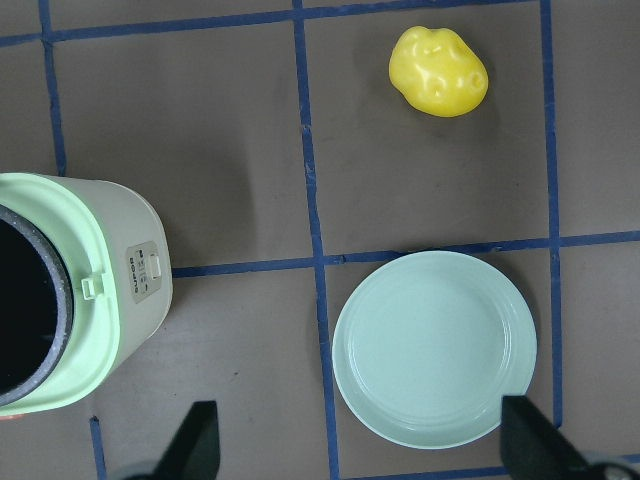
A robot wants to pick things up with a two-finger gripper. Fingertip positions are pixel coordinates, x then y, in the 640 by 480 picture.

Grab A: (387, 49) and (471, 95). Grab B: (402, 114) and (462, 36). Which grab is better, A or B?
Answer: B

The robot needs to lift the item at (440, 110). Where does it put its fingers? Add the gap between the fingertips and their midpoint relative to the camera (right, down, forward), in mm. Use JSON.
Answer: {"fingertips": [[402, 113], [466, 40]], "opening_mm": 89, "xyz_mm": [102, -150, 435]}

